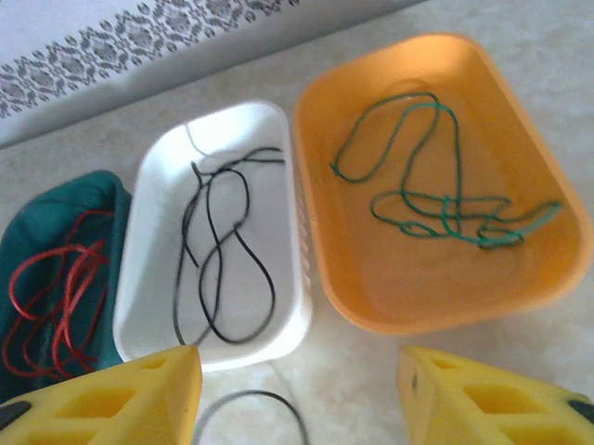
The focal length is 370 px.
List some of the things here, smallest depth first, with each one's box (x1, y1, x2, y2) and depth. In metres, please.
- green string: [330, 92, 562, 248]; 0.291 m
- orange plastic bin: [294, 33, 591, 334]; 0.298 m
- black cord: [194, 389, 310, 445]; 0.303 m
- white plastic bin: [113, 101, 312, 372]; 0.356 m
- red cord: [2, 210, 113, 380]; 0.395 m
- black cord: [173, 147, 284, 346]; 0.412 m
- dark green plastic bin: [0, 171, 131, 403]; 0.427 m

